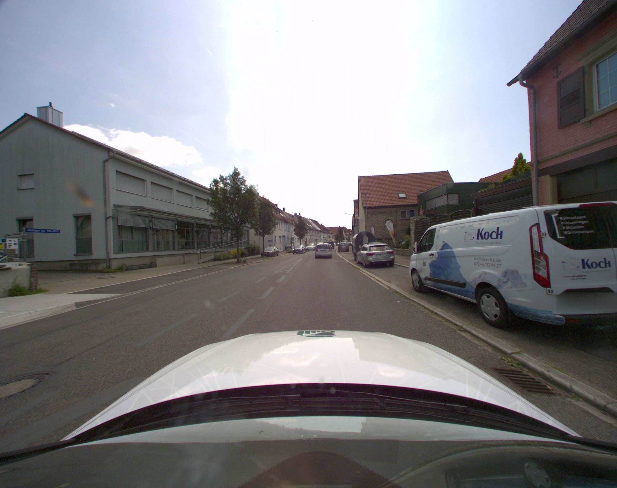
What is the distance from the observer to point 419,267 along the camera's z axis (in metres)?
6.68

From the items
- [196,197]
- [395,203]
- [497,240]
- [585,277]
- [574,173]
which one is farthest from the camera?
[395,203]

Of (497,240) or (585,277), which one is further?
(497,240)

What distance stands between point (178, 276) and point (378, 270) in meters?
11.2

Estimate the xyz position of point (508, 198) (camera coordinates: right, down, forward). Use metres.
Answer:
(8.51, -1.88, 10.07)

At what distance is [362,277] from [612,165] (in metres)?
8.12

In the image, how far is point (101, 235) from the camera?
1544 cm

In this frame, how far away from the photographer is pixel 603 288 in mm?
3082

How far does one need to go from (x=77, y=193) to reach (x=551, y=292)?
76.6ft

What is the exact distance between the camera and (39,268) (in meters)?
9.11

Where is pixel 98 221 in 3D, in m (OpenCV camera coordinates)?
(-14.37, -1.42, 15.45)

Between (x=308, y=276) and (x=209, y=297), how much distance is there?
4521 mm

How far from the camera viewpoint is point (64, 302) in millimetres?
7077

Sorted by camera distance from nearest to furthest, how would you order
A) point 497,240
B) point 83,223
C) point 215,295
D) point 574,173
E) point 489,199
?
1. point 497,240
2. point 215,295
3. point 574,173
4. point 489,199
5. point 83,223

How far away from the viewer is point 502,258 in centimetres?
376

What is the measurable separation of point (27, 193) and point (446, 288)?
25.8 metres

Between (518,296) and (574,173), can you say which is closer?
(518,296)

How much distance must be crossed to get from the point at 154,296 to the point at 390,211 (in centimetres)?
3470

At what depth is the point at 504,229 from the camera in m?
3.75

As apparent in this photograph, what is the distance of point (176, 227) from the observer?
21.6m

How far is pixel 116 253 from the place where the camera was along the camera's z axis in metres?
15.8

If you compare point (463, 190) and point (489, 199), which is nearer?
point (489, 199)

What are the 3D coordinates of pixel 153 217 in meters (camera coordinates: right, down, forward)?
(-13.10, -2.06, 19.03)
